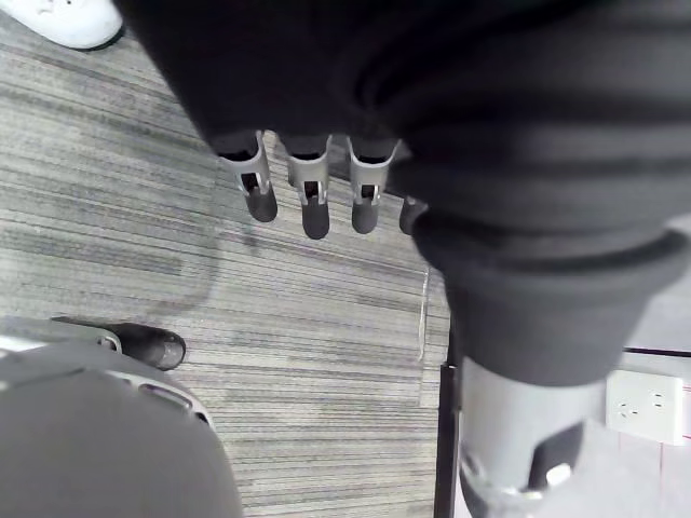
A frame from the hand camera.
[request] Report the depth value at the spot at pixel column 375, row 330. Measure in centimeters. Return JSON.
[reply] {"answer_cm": 64.9}
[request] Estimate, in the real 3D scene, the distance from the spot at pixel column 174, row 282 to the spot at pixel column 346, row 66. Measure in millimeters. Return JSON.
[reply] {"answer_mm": 521}
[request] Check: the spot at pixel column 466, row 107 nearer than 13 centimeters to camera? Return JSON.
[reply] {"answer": true}
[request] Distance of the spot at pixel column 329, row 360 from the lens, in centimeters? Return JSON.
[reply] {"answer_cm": 60.9}
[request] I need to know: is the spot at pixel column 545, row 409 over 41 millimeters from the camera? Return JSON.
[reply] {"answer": true}
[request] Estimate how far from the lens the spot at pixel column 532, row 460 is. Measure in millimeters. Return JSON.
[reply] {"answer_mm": 75}
